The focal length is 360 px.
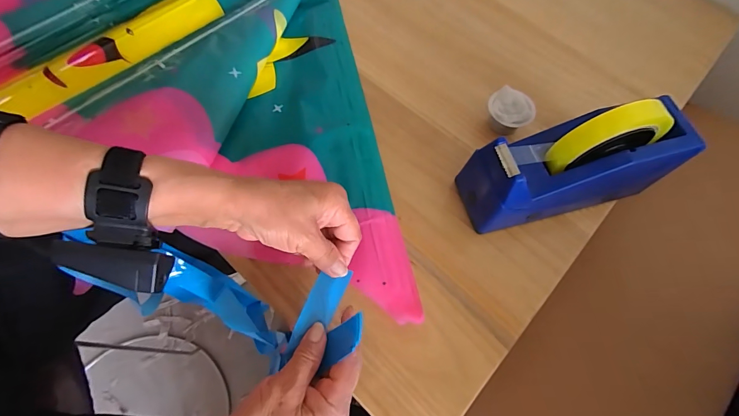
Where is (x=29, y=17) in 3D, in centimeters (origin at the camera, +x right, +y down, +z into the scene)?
(-41.5, -23.3, 44.2)

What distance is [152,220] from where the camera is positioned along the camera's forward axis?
0.259 metres

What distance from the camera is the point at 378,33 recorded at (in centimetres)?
50.2

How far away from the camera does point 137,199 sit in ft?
0.779

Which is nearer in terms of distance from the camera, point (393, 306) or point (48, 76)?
point (393, 306)

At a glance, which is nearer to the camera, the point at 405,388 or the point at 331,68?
the point at 405,388

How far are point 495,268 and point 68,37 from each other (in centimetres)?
59.2

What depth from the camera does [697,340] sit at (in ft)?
1.235

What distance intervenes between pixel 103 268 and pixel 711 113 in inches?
31.33

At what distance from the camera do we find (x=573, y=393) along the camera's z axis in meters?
0.369

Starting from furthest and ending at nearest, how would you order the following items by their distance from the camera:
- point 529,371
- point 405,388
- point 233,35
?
point 233,35 > point 529,371 > point 405,388

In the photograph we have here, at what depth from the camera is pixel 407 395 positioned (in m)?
0.318

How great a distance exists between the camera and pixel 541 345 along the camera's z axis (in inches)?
16.02

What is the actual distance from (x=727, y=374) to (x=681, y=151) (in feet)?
0.759

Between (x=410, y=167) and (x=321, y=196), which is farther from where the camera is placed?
(x=410, y=167)

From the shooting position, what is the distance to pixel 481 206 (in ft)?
1.157

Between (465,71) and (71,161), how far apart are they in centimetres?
43.0

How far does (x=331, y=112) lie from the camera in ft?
1.381

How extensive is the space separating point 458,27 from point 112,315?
3.007 ft

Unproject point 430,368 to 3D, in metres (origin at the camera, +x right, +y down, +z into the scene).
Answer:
(0.055, 0.145, 0.329)

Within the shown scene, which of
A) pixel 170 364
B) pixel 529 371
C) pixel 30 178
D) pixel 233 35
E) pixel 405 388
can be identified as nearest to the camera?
pixel 30 178

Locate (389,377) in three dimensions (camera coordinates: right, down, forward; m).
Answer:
(0.018, 0.151, 0.323)

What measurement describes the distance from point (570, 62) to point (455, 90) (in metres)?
0.178
